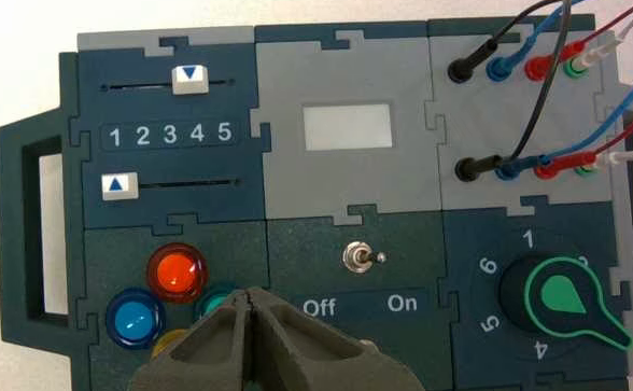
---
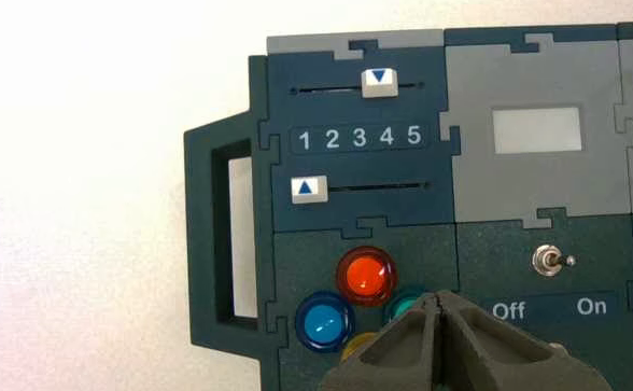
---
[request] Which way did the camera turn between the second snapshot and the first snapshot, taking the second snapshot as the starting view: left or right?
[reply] right
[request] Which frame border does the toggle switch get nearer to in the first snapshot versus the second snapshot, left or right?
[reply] left
